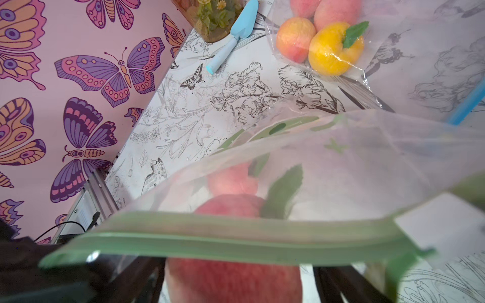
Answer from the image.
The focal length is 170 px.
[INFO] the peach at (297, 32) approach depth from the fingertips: 27.2 cm.
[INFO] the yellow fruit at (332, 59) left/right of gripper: Right.
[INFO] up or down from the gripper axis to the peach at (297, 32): Up.
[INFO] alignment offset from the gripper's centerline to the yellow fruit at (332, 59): 13.8 cm to the right, then 8.6 cm up.
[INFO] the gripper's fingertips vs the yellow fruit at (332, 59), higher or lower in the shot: Lower.
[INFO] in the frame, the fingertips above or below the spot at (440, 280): Above.
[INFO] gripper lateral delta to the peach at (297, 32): 9.5 cm to the right.
